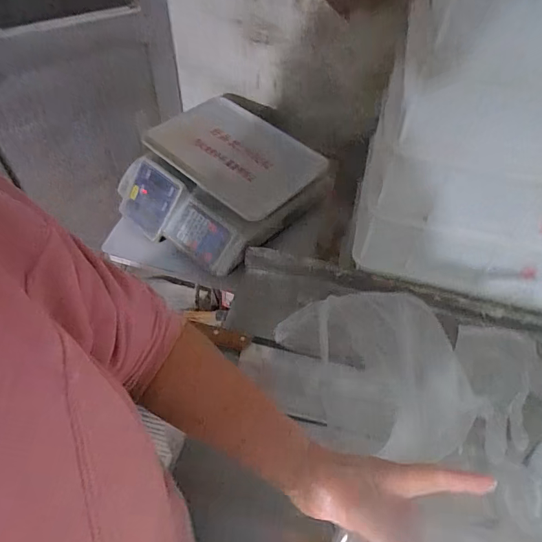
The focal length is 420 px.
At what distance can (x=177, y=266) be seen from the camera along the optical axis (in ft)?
2.718

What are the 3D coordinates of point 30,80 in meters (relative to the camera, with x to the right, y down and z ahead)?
(-0.571, -0.452, 0.989)

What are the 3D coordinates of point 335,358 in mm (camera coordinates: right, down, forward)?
(99, 135, 644)

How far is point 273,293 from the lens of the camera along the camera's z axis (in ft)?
2.598

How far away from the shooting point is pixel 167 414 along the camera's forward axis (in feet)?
1.280

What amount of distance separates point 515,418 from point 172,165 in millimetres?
729

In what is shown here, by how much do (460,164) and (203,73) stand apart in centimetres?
69.8

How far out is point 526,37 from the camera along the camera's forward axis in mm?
419

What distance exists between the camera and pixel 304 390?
2.194 feet

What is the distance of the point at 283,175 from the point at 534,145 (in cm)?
42.2

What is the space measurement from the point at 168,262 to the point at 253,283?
0.599ft

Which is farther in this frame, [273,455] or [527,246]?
[527,246]

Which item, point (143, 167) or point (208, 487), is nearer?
point (208, 487)

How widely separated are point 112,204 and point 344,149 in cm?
66.7

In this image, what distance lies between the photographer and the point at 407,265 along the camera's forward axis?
69.4 cm

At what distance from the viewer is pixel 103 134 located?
111.0 centimetres

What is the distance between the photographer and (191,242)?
2.617 feet

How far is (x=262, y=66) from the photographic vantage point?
902 millimetres

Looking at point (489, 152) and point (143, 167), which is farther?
point (143, 167)

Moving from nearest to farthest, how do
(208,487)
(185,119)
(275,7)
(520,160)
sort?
1. (520,160)
2. (208,487)
3. (275,7)
4. (185,119)

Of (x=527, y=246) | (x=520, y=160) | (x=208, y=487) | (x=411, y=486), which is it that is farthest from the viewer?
(x=208, y=487)

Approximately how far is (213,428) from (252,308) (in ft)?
1.420

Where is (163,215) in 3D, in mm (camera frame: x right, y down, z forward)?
(-209, -109, 815)
